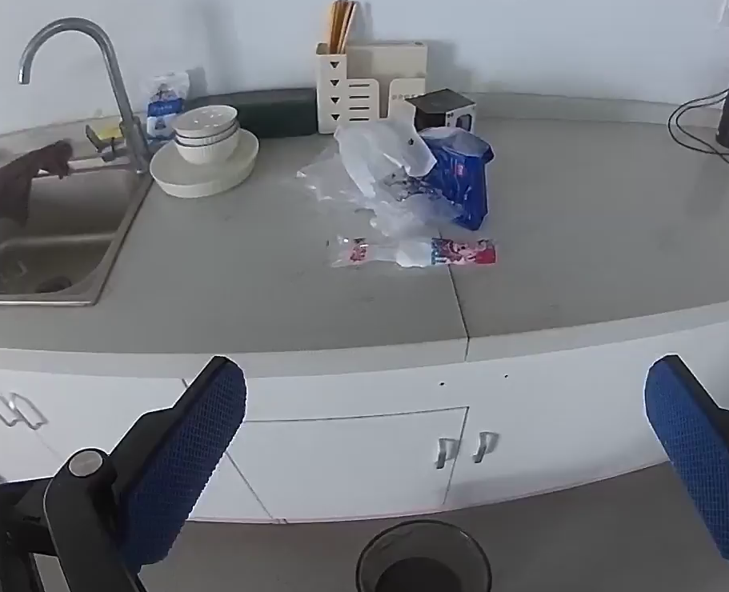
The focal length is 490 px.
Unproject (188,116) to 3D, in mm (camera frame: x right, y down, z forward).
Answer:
(-326, -307, 802)

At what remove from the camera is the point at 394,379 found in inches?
25.99

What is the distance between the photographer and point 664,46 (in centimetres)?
84.9

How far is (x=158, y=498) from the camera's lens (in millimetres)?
83

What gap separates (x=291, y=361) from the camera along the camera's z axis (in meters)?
0.575

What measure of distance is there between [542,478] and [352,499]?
1.430 feet

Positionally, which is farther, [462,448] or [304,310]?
[462,448]

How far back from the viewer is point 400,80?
83.9 centimetres

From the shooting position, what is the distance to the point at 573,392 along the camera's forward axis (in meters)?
0.743

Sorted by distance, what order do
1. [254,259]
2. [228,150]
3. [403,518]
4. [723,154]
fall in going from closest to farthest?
[254,259] < [228,150] < [723,154] < [403,518]

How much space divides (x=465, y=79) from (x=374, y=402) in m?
0.669

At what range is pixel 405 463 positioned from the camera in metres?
0.878

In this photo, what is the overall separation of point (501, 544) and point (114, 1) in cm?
147.8

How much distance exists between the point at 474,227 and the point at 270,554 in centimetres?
92.5

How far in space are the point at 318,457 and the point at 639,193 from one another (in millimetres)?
746

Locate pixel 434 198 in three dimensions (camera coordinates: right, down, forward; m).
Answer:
(0.097, -0.137, 0.676)

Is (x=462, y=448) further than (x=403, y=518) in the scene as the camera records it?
No

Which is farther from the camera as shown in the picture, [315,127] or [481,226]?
[315,127]

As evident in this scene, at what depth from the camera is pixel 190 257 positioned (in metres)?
0.683

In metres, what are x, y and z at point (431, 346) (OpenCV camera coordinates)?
(0.078, 0.060, 0.572)

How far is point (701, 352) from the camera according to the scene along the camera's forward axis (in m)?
0.712

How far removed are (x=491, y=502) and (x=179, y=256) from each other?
36.25 inches

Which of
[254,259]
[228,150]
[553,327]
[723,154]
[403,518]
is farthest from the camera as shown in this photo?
[403,518]
